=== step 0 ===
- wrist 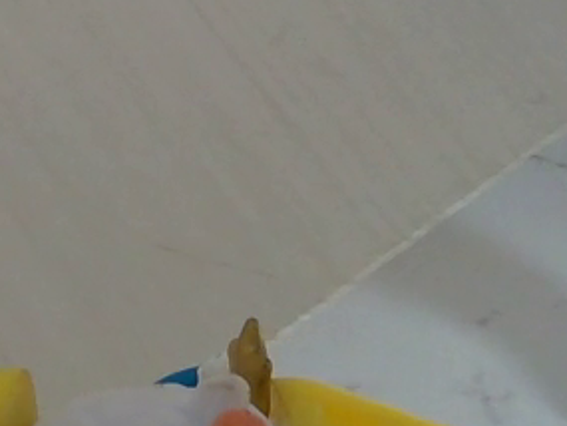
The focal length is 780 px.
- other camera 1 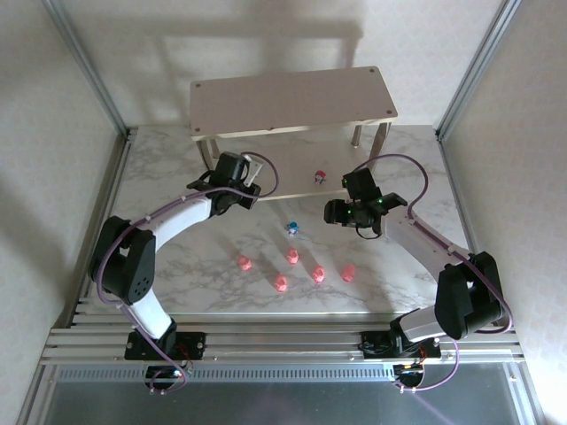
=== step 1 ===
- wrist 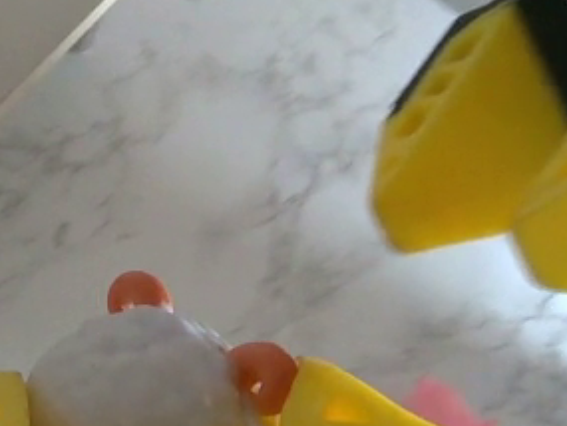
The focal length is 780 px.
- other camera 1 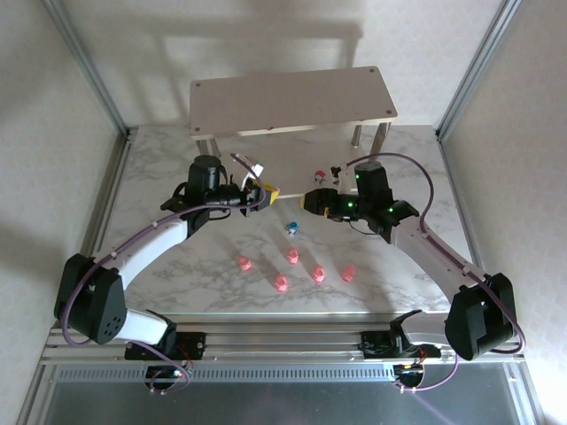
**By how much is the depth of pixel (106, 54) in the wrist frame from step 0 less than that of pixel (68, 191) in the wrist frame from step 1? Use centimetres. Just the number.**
23.1

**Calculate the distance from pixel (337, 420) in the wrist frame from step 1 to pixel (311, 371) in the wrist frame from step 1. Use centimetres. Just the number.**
0.8

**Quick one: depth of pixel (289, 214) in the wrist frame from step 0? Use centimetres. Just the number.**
14.7

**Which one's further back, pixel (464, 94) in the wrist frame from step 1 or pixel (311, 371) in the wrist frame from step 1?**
pixel (464, 94) in the wrist frame from step 1

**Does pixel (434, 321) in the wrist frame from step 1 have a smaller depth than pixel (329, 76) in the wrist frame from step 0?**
nope

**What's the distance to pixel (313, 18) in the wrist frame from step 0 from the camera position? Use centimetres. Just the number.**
15.4

